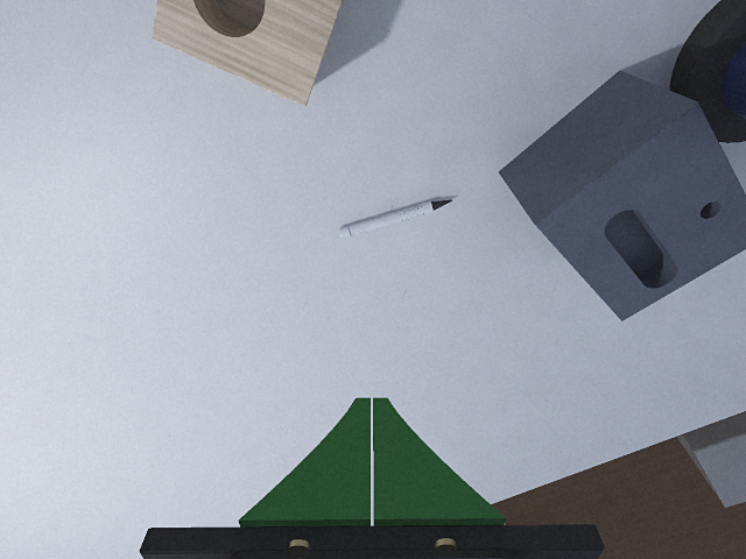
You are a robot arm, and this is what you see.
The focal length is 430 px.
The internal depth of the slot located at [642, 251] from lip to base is 18 millimetres.
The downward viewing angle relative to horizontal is 53°.
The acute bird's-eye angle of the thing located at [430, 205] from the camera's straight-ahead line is 75°.
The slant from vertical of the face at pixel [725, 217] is 90°.
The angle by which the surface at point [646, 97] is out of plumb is 0°.
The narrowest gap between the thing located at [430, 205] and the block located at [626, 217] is 36 millimetres.
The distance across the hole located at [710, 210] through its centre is 11 millimetres.
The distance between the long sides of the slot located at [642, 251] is 21 millimetres.
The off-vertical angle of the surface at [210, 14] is 0°.
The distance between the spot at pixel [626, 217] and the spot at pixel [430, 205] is 122 millimetres.
